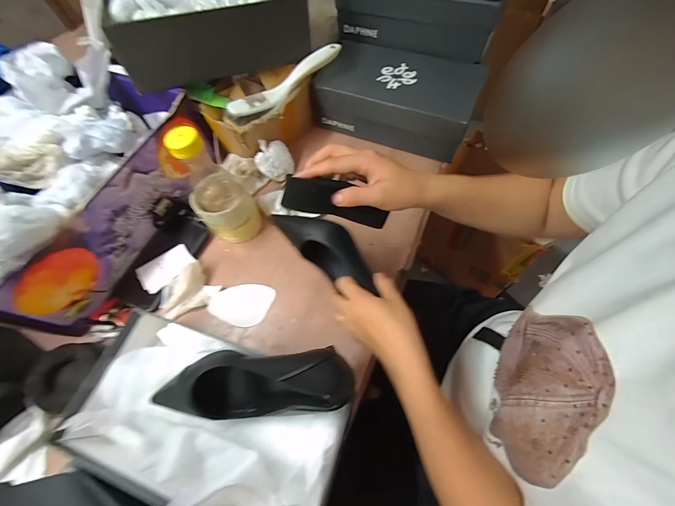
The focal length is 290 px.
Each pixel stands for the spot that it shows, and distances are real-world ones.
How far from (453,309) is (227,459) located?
1.276 feet

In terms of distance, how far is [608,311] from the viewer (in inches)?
8.44

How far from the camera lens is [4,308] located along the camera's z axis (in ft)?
1.116

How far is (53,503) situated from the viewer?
0.789ft

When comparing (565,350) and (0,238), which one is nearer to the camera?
(565,350)

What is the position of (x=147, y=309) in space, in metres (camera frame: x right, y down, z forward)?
(-0.299, 0.088, 0.449)

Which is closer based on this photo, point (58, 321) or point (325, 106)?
point (58, 321)

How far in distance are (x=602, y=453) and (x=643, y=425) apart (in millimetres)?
28

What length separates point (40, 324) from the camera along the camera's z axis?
383mm

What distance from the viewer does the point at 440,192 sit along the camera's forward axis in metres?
0.313

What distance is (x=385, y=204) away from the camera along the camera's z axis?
0.299m

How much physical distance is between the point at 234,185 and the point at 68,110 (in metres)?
0.271

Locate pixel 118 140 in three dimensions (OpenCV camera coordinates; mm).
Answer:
(-323, -166, 421)

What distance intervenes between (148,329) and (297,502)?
26.7cm

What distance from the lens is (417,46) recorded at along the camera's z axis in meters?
0.548

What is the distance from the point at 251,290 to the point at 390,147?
1.283 feet

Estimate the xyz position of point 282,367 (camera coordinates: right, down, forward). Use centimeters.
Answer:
(-5.2, 10.9, 27.1)

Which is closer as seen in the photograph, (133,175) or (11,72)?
(133,175)

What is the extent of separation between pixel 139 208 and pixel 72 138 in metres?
0.118

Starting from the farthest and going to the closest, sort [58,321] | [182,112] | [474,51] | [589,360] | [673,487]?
[474,51]
[182,112]
[58,321]
[589,360]
[673,487]

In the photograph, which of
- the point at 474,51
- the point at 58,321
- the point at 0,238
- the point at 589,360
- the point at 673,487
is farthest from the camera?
the point at 474,51

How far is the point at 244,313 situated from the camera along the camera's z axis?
0.439 metres

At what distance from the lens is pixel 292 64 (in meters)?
0.531
